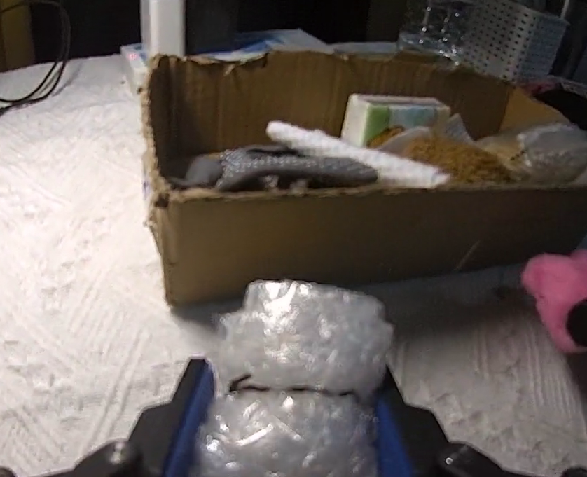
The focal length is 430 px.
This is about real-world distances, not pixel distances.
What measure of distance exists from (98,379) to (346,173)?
122 millimetres

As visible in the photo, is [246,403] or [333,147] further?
[333,147]

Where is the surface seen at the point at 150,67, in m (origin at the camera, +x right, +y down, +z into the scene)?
(-0.072, -0.088, 0.199)

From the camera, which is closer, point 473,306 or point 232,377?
point 232,377

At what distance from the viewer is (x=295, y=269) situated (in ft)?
0.579

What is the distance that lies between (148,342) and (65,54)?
0.282 meters

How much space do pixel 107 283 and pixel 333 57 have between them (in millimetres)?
178

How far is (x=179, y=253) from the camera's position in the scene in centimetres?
15.0

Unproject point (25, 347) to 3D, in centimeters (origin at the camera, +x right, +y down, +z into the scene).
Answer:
(-11.1, 4.4, 14.9)

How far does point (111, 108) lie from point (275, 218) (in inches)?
8.57

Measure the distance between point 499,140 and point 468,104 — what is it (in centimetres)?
7.0

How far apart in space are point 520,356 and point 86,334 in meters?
0.200

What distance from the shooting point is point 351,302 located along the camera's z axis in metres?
0.111

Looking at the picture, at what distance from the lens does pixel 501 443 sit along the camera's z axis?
5.91 inches

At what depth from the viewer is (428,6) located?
1.135 feet

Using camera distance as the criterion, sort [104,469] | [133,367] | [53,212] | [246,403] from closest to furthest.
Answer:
[104,469] < [246,403] < [133,367] < [53,212]

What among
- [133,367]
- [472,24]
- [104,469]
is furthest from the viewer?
[472,24]

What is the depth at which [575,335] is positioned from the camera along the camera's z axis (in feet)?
0.451

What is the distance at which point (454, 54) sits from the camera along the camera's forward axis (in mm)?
381

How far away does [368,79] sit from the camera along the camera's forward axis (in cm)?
25.5

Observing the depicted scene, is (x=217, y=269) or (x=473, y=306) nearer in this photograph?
(x=217, y=269)

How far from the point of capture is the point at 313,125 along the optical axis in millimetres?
264

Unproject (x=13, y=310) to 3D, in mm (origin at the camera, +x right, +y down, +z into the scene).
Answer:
(-124, 30, 160)
